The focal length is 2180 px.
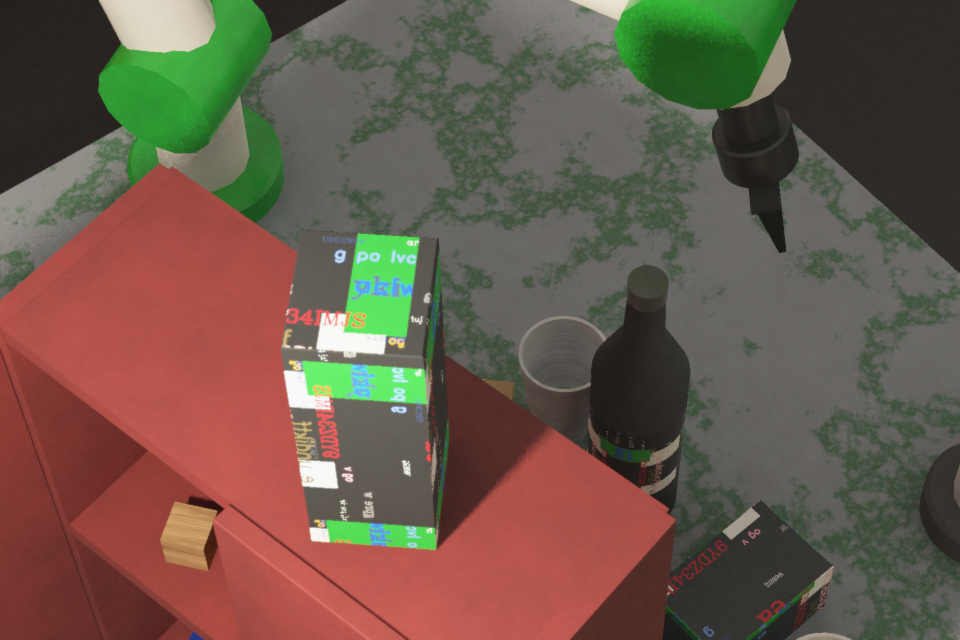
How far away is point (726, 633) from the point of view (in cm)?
166.8

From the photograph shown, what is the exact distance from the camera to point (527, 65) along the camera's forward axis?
2.091 m

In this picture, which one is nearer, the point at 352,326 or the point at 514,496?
the point at 352,326

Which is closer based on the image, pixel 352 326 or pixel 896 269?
pixel 352 326

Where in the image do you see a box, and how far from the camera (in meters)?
[747,583], 1.693 meters

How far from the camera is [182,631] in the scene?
1.736 m

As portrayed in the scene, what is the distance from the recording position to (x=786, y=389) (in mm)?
1875

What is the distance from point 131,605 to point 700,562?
442 millimetres

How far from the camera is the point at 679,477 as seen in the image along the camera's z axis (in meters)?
1.827

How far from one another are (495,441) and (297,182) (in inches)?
31.25

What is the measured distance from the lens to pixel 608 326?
6.285 feet

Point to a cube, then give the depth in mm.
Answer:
(190,536), 1474 mm

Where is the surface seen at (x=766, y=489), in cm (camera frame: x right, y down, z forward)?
(24.0, 14.2, 181.9)

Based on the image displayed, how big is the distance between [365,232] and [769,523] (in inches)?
19.08

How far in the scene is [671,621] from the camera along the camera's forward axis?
1.689 meters

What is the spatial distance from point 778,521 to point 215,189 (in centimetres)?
60.1

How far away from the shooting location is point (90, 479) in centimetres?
150.5

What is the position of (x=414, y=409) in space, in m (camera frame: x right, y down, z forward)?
(-0.033, 0.045, 1.105)

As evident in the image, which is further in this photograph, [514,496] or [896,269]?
[896,269]
